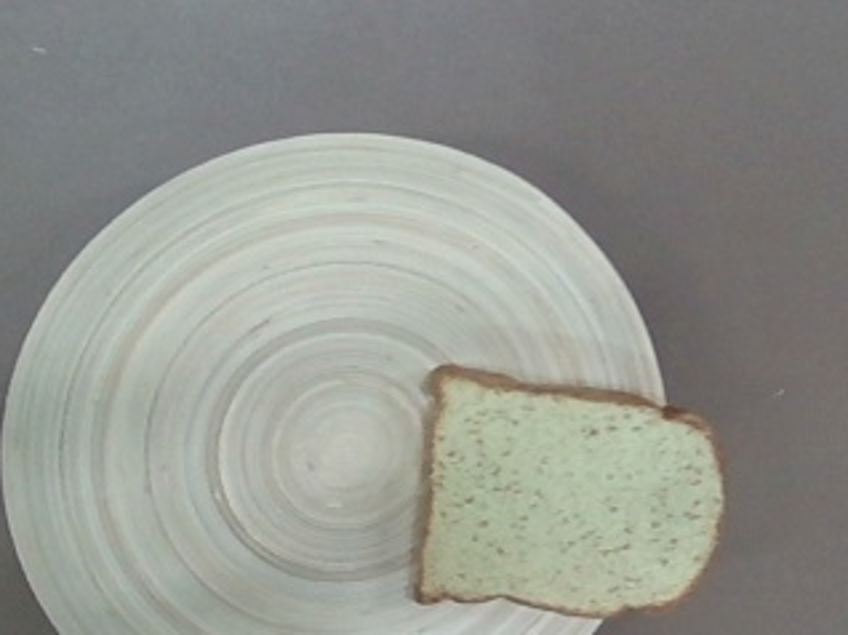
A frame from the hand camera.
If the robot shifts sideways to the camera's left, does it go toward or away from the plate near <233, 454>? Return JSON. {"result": "toward"}
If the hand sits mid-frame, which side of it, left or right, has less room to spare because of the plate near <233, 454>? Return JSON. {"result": "left"}
